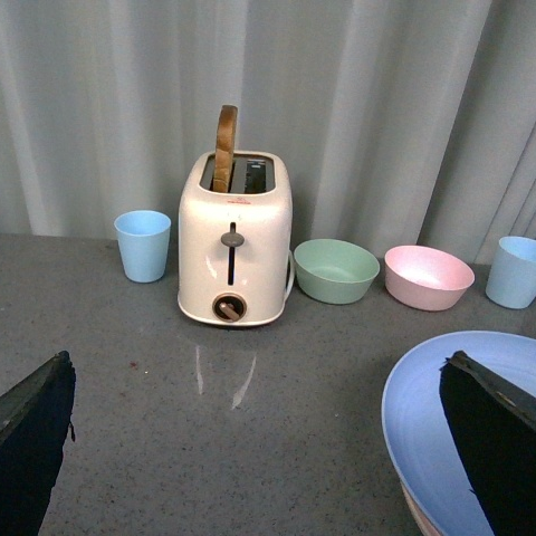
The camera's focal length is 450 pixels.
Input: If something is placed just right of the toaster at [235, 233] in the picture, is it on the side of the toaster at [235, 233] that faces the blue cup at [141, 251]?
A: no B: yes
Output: A
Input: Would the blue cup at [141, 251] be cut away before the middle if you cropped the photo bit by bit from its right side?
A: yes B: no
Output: B
